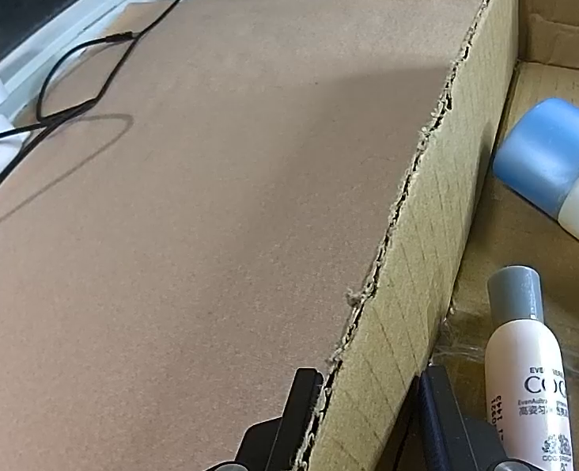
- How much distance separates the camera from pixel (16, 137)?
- 288 mm.
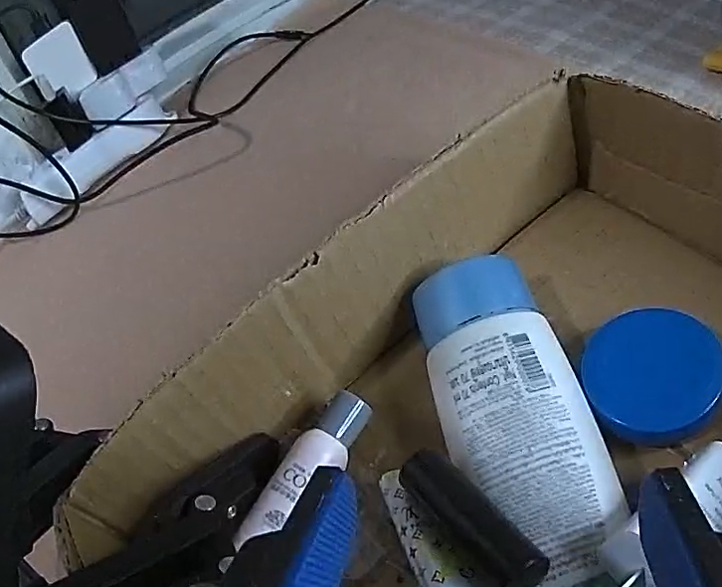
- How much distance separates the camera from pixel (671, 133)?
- 211 mm.
